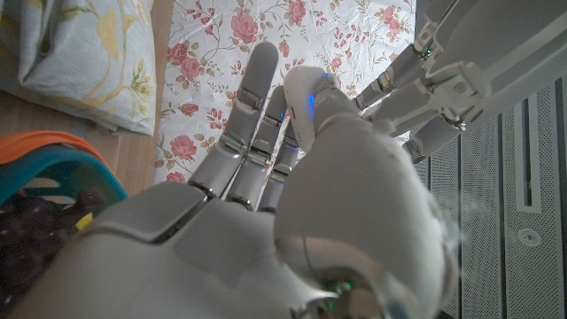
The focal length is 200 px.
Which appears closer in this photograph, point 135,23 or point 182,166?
point 135,23

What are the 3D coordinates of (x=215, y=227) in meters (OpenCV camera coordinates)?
(-0.024, 0.019, 0.067)

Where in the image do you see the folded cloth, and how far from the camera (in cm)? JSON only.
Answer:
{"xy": [80, 61], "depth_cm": 17.4}

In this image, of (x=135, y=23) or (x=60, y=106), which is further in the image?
(x=135, y=23)

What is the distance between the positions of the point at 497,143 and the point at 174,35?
155.4cm

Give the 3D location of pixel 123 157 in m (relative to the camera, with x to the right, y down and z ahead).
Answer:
(-0.313, -0.016, 0.376)

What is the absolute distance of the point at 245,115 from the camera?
105 millimetres

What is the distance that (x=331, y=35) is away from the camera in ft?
2.214

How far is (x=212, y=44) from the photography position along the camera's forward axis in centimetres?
57.5

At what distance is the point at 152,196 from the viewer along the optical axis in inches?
2.76

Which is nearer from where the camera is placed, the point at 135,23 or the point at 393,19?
the point at 135,23

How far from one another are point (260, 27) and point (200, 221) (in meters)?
0.688

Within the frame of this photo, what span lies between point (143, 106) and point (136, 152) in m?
0.185

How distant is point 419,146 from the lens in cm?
16.3

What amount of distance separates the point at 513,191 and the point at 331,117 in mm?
1432

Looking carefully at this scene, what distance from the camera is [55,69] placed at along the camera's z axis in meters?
0.159

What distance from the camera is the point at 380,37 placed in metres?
0.723

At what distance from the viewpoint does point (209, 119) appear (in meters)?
0.567
